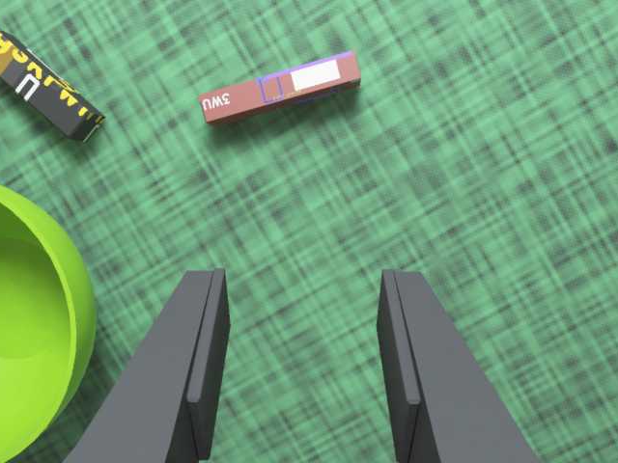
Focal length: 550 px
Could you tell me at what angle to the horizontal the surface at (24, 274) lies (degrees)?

0°

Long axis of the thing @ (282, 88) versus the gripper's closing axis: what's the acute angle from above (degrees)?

15°

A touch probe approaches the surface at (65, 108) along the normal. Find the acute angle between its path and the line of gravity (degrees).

0°

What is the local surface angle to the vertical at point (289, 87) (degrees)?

90°

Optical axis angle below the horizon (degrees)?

85°

